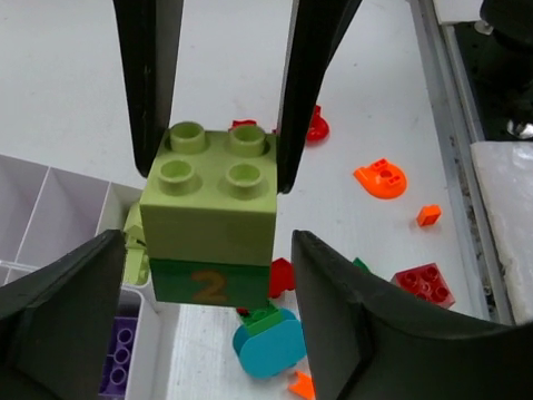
1. Quick one: is the lime green brick at <209, 197> under 6 cm wide? True or false?
True
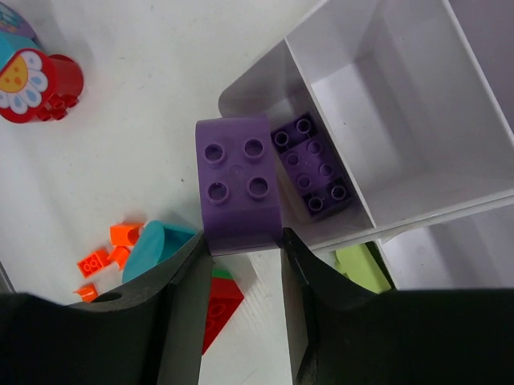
2. Quick one: is the purple brick at <239, 204> under 6 cm wide? True or false?
True
